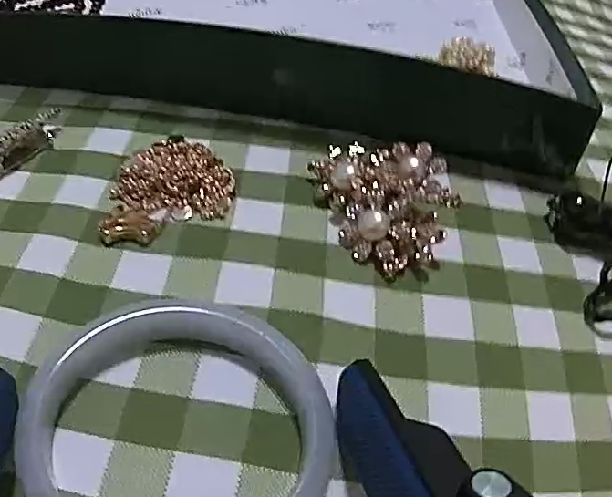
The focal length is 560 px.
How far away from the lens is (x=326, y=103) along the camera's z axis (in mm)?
201

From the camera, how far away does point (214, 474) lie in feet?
0.37

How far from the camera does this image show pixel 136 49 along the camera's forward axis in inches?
7.60

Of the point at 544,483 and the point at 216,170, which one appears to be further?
the point at 216,170

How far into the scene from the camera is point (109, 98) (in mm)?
209

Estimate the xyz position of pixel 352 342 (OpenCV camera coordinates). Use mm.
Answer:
(12, 24, 144)

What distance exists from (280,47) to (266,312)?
0.09 metres

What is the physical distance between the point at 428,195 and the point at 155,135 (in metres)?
0.10

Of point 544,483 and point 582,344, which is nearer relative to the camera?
point 544,483

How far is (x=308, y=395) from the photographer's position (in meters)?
0.12

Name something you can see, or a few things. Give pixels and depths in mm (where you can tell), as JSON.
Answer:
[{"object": "white bangle", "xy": [173, 445]}, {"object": "pearl cluster brooch", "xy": [386, 197], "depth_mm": 167}, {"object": "dark green tray", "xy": [240, 69], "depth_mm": 195}, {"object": "gold beaded pendant", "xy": [171, 188], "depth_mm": 170}, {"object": "silver rhinestone clip", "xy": [9, 147], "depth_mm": 172}, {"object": "green checked tablecloth", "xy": [605, 429], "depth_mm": 133}]

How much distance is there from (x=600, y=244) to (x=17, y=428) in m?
0.19

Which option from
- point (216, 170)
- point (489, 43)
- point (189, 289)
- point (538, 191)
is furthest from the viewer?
point (489, 43)

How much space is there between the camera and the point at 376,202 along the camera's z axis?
16.7 centimetres

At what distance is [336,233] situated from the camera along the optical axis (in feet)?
0.56

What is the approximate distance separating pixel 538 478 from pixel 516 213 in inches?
3.81

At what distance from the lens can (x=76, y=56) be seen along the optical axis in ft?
0.65

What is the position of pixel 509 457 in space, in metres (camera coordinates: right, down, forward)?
(0.052, 0.050, 0.126)
